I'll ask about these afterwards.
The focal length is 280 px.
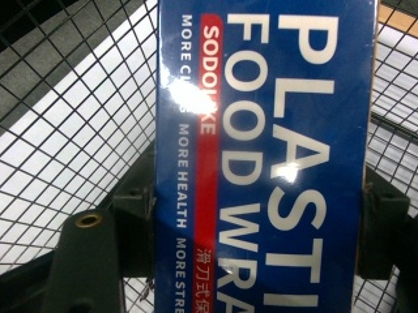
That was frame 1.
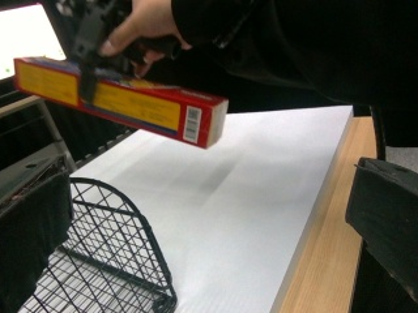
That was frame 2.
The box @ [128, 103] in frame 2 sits 33.6 cm from the camera.
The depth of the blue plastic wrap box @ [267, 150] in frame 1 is 6.2 cm.
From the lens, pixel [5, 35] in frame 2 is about 131.4 cm away.
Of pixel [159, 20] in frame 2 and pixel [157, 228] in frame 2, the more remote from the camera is pixel [157, 228] in frame 2.
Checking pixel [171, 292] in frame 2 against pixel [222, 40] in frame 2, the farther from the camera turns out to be pixel [222, 40] in frame 2.
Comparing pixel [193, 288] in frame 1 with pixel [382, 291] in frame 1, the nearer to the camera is pixel [193, 288] in frame 1.
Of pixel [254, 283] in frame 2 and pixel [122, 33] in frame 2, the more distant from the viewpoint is pixel [122, 33] in frame 2.
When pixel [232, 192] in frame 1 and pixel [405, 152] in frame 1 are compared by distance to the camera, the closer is pixel [232, 192] in frame 1.
